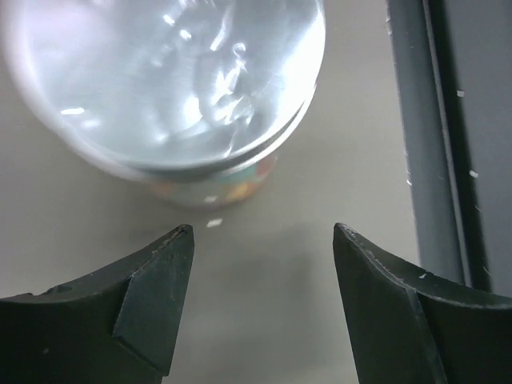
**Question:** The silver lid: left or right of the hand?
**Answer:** left

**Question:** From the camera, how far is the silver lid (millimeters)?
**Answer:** 83 millimetres

